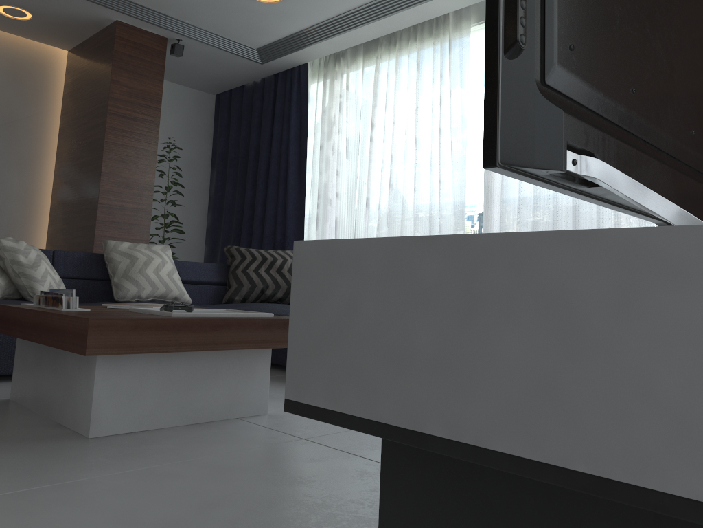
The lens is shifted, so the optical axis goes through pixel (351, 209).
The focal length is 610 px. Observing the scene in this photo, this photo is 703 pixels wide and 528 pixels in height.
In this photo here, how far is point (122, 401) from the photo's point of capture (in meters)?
1.79

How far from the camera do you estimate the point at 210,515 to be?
1183mm

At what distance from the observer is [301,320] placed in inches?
28.1

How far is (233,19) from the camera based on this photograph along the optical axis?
15.9 feet

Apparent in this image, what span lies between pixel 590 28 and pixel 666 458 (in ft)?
1.83

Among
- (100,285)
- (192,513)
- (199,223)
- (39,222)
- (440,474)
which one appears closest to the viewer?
(440,474)

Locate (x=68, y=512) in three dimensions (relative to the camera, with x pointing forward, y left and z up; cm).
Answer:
(117, 54, -58)

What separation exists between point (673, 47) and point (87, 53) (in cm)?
527

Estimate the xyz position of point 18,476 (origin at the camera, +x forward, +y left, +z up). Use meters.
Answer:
(1.36, 0.75, -0.60)

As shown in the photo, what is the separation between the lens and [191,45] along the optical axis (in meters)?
5.42

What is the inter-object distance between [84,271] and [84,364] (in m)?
2.07

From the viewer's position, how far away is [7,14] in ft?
16.3

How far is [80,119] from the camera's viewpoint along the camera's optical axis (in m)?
5.23

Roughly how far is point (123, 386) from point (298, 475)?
648 millimetres

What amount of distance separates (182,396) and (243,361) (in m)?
0.24

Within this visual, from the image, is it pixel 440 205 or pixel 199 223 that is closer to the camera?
pixel 440 205

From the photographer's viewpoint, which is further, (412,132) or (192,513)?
(412,132)

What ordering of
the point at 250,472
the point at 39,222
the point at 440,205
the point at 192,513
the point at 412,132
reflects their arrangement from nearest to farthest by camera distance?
the point at 192,513 < the point at 250,472 < the point at 440,205 < the point at 412,132 < the point at 39,222

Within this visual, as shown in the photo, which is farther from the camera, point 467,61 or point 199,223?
point 199,223

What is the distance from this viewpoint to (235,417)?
2060 mm

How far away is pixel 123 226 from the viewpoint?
489 cm

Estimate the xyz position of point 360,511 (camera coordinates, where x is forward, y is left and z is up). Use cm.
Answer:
(124, -2, -62)

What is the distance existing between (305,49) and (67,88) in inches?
87.6
